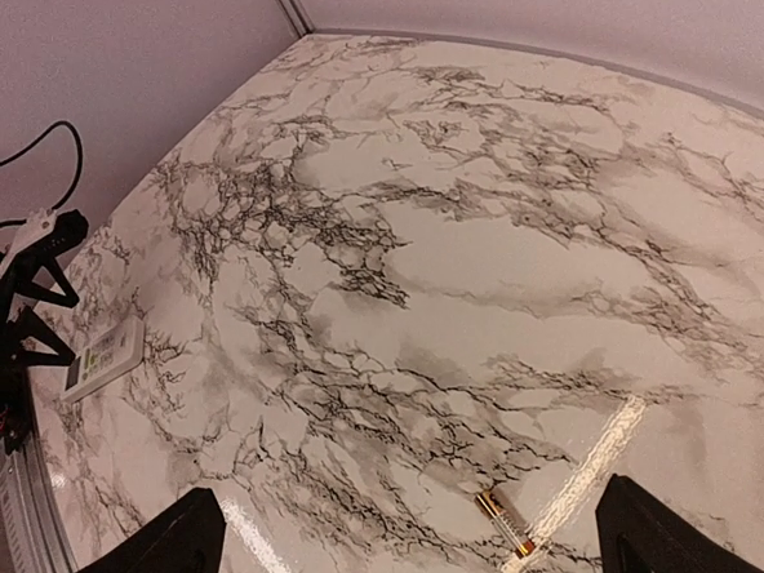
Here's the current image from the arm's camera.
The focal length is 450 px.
### In a mirror-image copy of this picture, where would the white remote control be relative to the orange-copper battery @ [492, 507]: right or left?
1: right
2: left
1

### If the white remote control were knocked directly away from the orange-copper battery @ [492, 507], would it slide toward the right or left edge of the picture?
1: left
2: right
1

### If the orange-copper battery @ [492, 507] were put where the white remote control is and the white remote control where the orange-copper battery @ [492, 507] is, would the white remote control be moving away from the camera?
1: yes
2: no
2

